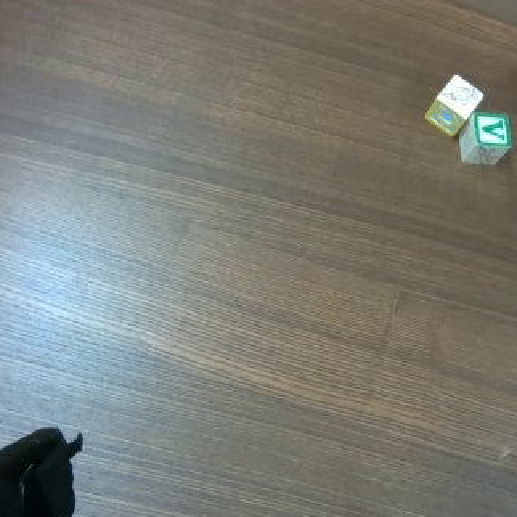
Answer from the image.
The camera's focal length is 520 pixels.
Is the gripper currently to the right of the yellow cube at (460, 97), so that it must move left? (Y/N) N.
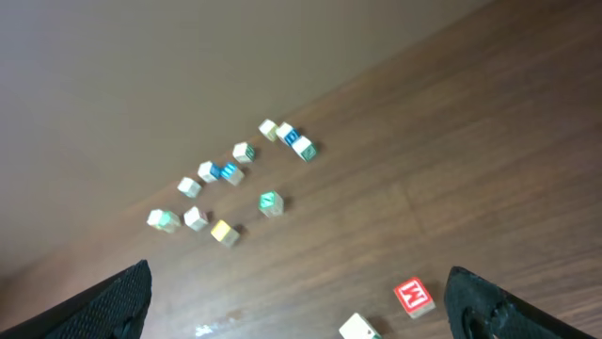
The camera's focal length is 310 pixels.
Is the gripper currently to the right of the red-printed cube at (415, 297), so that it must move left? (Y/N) N.
